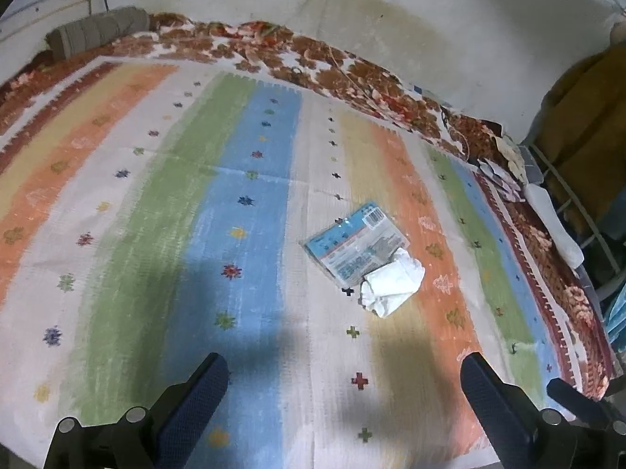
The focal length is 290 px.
### need width of the white tissue at column 385, row 290
(Unit: inches)
2.3 in

### Need the farther of the striped cover and the white tissue at column 385, row 290 from the camera.
the white tissue

### What's the straight distance from the striped cover at column 140, row 220 over to the white tissue at column 385, row 290 (inches)?
12.8 in

